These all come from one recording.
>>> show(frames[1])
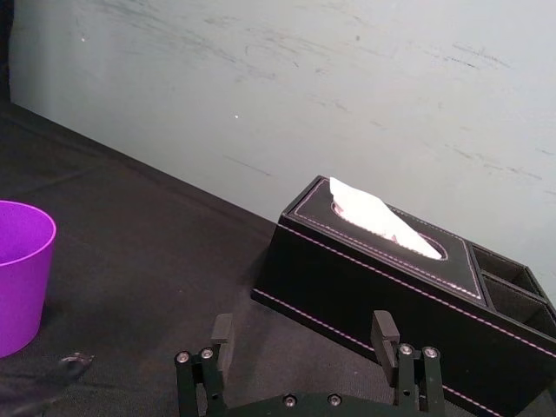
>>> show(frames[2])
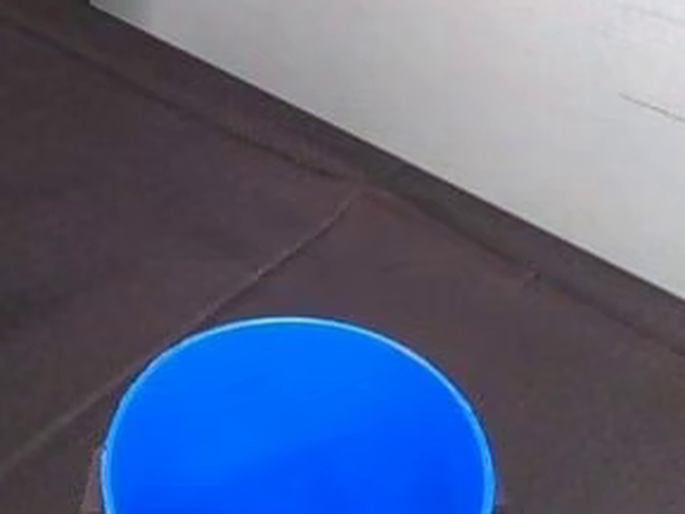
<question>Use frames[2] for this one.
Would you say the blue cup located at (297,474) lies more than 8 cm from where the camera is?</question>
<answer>yes</answer>
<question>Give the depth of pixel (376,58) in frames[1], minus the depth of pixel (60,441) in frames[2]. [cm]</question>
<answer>25.0 cm</answer>
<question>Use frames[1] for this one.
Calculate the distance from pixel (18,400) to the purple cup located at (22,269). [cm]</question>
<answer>7.9 cm</answer>
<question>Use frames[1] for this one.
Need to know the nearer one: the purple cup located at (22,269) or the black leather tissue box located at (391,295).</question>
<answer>the purple cup</answer>
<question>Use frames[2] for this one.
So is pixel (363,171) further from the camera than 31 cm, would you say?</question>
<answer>yes</answer>
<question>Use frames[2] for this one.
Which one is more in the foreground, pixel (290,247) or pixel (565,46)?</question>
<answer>pixel (290,247)</answer>
